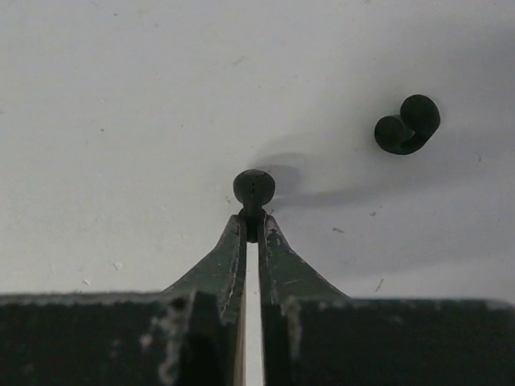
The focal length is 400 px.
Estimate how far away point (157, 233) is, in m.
0.155
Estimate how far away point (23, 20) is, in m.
0.128
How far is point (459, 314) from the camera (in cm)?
3.4
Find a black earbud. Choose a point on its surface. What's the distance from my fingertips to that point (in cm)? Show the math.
Where the fingertips would meet: at (253, 223), depth ≈ 14.9 cm
Black earbud: at (405, 130), depth ≈ 16.2 cm
Ahead = object depth - fingertip depth = 16.2 - 14.9 = 1.3 cm
Right of the fingertips ≈ 6.2 cm
Down from the fingertips ≈ -3.6 cm
Distance = sqrt(ahead^2 + right^2 + down^2) = sqrt(1.3^2 + 6.2^2 + (-3.6)^2) = 7.3 cm
